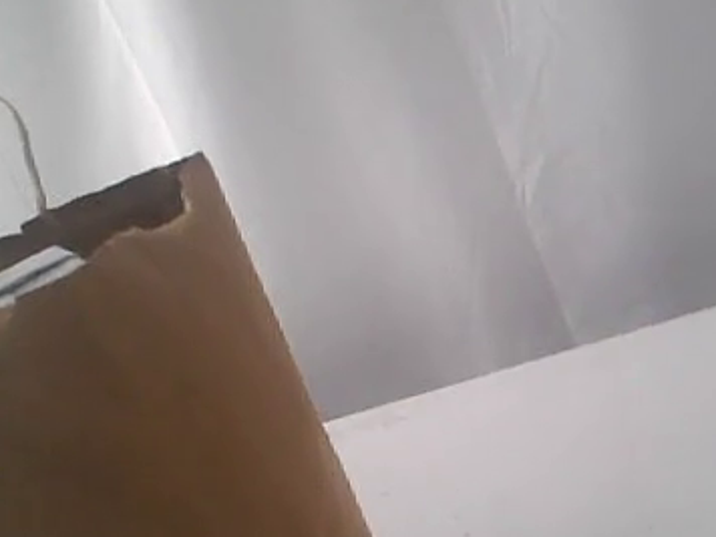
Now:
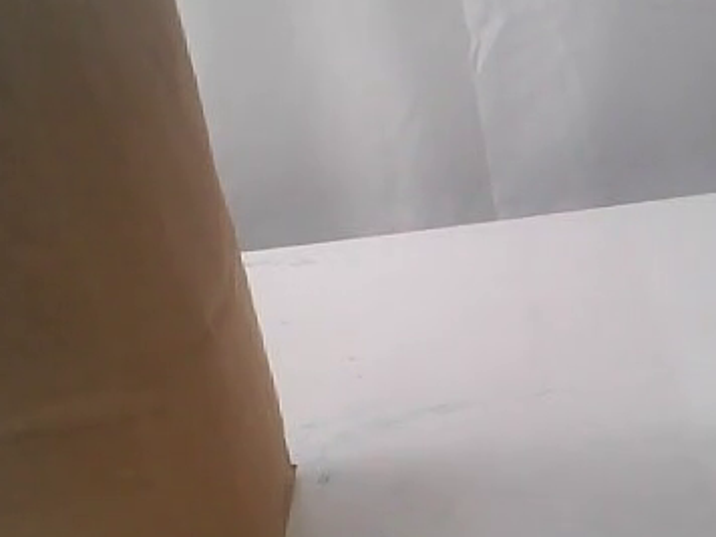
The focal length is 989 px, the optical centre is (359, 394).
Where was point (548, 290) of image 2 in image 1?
[634, 414]
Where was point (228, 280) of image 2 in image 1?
[330, 492]
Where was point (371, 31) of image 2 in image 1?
[420, 192]
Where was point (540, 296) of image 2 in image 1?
[627, 422]
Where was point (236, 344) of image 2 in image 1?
out of view
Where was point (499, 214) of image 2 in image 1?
[573, 334]
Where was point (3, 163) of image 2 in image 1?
[125, 457]
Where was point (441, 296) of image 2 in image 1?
[530, 435]
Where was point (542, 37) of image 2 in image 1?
[582, 168]
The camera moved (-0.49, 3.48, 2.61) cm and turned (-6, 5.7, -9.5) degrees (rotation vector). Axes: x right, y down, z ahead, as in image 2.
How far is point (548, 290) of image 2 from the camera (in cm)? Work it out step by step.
Same point in image 1: (634, 414)
Lens distortion: small
Without the rotation = (634, 414) rotated by (6, -5.7, 9.5) degrees = (533, 348)
Shift in y = 348 - 290 = 58 px
Pixels from centre = 348 - 394 = -46 px
Depth = (focal length * move down - pixels from centre * move ahead) / shift = (989 * 3.48 - (-46) * 2.61) / 58 = (3441.72 - (-120.06)) / 58 = 3561.78 / 58 = 61.4 cm
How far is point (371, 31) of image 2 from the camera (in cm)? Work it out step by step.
Same point in image 1: (420, 192)
Lens distortion: small
Without the rotation = (420, 192) rotated by (6, -5.7, 9.5) degrees = (364, 88)
Shift in y = 88 - 31 = 57 px
Pixels from centre = 88 - 394 = -306 px
Depth = (focal length * move down - pixels from centre * move ahead) / shift = (989 * 3.48 - (-306) * 2.61) / 57 = (3441.72 - (-798.66)) / 57 = 4240.38 / 57 = 74.4 cm
